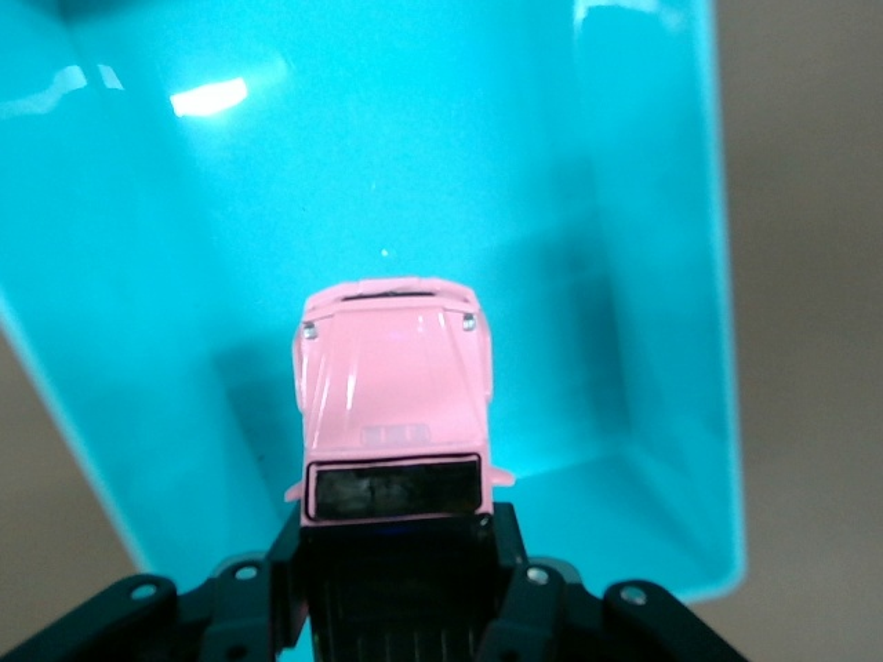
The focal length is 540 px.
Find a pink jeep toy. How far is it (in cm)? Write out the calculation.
Position in the image: (393, 378)
Endpoints: (383, 280), (401, 518)
Size in pixels = sqrt((401 - 383)^2 + (518 - 280)^2) = 239 px
Actual size: about 6.3 cm
Distance = focal length * actual size / size in pixels = 540 * 6.3 / 239 = 14.2 cm
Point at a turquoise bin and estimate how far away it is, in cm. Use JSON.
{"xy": [213, 162], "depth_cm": 25.4}
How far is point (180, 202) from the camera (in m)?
0.26
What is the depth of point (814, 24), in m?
0.25
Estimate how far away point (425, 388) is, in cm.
14.0
